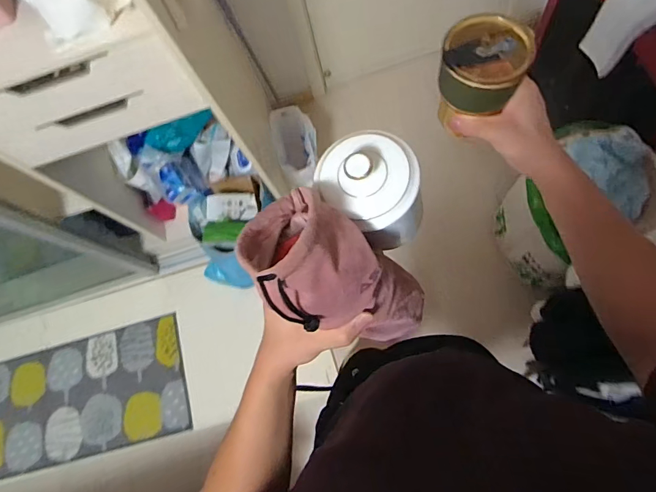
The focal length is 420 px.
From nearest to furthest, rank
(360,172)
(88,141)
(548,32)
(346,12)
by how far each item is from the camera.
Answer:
(360,172) < (88,141) < (548,32) < (346,12)

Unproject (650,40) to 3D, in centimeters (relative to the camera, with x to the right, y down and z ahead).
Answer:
(85.0, -54.2, 110.4)

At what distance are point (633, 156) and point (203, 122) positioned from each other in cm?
131.5

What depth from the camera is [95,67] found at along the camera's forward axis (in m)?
0.852

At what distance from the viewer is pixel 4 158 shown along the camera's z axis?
102.6cm

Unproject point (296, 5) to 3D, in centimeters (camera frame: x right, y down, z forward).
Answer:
(-11.0, -83.8, 145.9)

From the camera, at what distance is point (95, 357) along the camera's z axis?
74.05 inches

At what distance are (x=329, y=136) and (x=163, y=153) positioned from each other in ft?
2.803

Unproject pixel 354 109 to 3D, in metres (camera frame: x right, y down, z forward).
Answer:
(0.126, -0.660, 2.023)

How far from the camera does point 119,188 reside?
1.622 meters

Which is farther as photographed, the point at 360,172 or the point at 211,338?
the point at 211,338

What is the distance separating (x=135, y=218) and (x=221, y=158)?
0.456 metres

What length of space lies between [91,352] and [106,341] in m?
0.089

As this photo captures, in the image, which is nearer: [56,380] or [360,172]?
[360,172]

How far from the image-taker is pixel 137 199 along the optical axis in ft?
5.557

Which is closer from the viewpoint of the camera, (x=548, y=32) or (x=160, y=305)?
(x=548, y=32)

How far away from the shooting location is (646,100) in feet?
3.881

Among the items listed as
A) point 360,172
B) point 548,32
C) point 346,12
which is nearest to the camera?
point 360,172

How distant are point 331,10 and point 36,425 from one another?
2.237 meters

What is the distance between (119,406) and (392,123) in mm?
1811

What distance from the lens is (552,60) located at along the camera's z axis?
1.525 m

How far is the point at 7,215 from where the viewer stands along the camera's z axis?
1.230 m

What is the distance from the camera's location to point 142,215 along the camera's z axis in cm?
172.6
